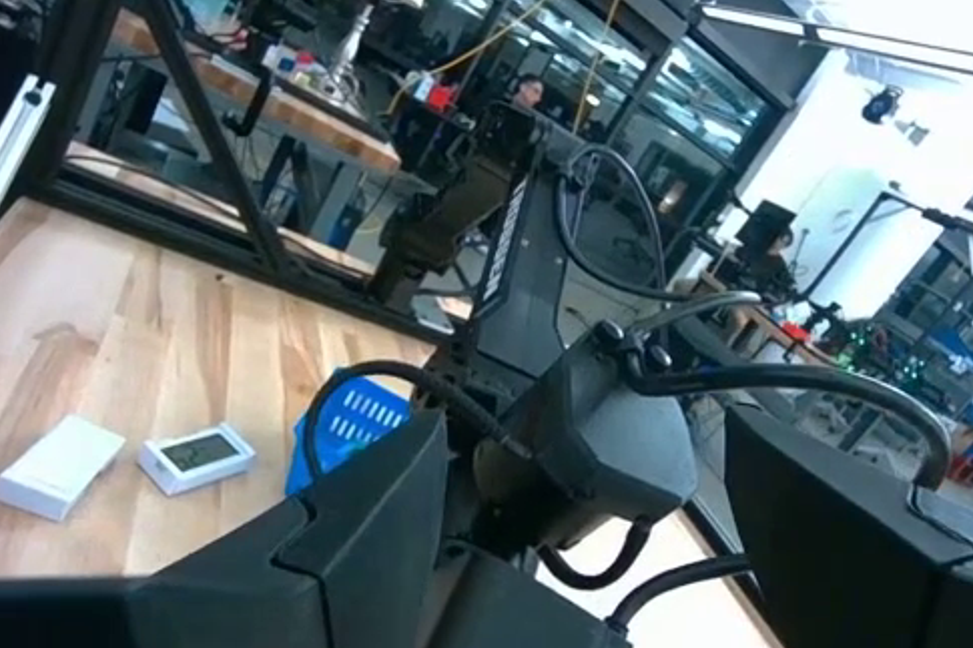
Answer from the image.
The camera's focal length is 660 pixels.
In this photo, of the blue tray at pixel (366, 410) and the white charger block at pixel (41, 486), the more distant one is the blue tray.
